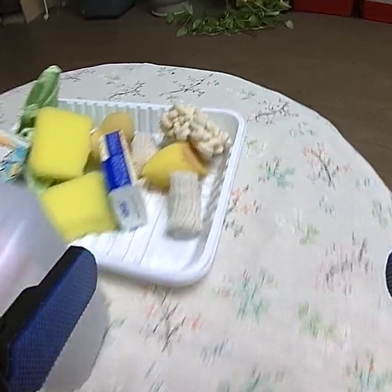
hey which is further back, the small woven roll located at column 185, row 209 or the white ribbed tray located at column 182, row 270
It would be the small woven roll.
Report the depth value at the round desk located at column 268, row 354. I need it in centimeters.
Maybe 21 cm.
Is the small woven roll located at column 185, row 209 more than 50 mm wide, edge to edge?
No
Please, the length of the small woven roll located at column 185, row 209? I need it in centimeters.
6 cm, roughly.
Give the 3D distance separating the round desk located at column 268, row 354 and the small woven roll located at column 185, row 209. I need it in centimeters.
It's about 13 cm.
